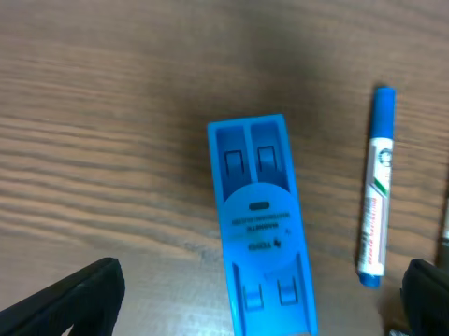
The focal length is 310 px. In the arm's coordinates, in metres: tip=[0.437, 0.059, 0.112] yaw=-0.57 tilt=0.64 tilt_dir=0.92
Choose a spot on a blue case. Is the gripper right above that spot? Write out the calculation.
Blue case: pixel (265, 251)
Spot straight below the gripper: (249, 251)
Gap right in the picture ~ 0.009 m
Gap up in the picture ~ 0.000 m
Picture right, in the arm's axes = (cos(yaw), sin(yaw)) = (cos(-0.57), sin(-0.57)) = (0.842, -0.540)
Picture up, in the arm's axes = (-sin(yaw), cos(yaw)) = (0.540, 0.842)
Move = gap right * picture right + gap up * picture up = 0.009 * (0.842, -0.540) + 0.000 * (0.540, 0.842) = (0.008, -0.005) m
New position = tip + move = (0.437, 0.059) + (0.008, -0.005) = (0.445, 0.054) m
Length of the move = sqrt(0.008**2 + (-0.005)**2) = 0.009 m
Lined up (within 0.02 m)? 0.009 < 0.02, so yes
